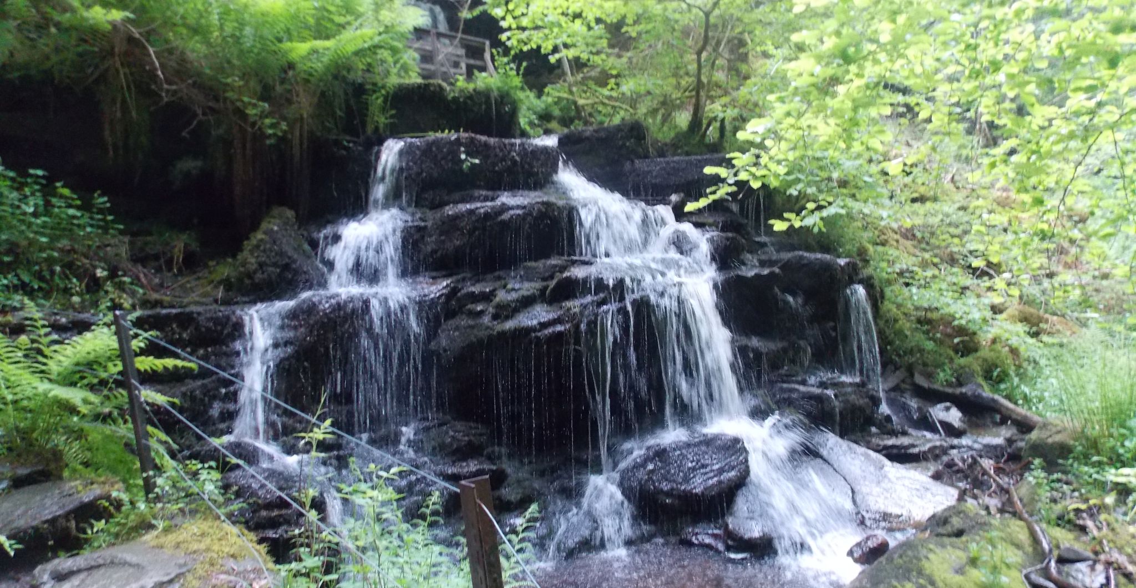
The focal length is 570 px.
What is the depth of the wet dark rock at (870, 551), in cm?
448.0
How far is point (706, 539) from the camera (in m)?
4.820
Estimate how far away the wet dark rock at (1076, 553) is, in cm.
318.0
